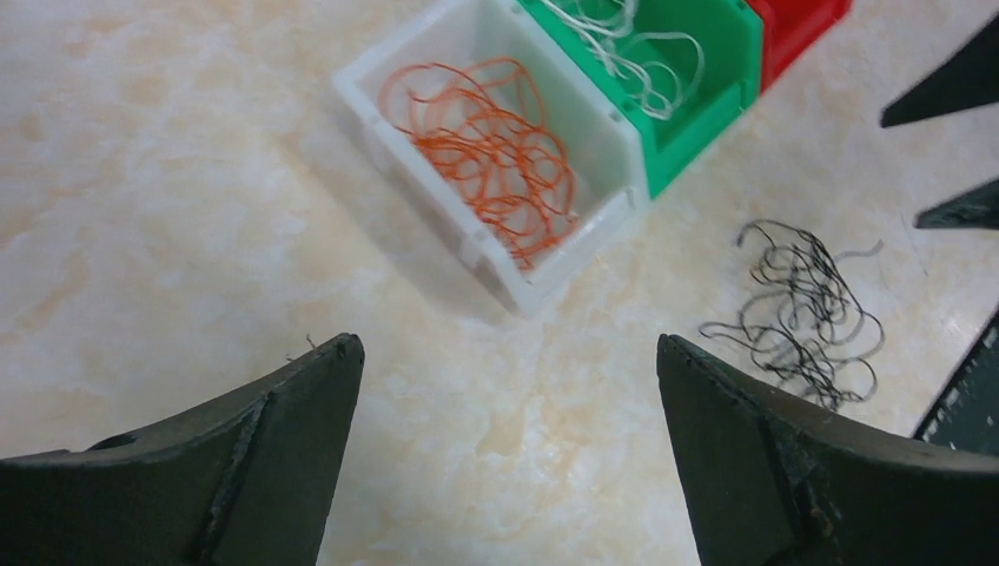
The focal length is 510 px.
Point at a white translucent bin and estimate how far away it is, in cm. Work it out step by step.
Position in the image: (467, 32)
Endpoints: (395, 30), (597, 248)
Size in the image = √((597 - 395)² + (248 - 30)²) = 297 px
Physical size ≈ 18.1 cm
Distance = focal length × physical size / size in the image = 510 × 18.1 / 297 = 31.1 cm
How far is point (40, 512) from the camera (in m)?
0.049
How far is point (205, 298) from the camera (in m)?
0.334
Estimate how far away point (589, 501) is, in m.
0.351
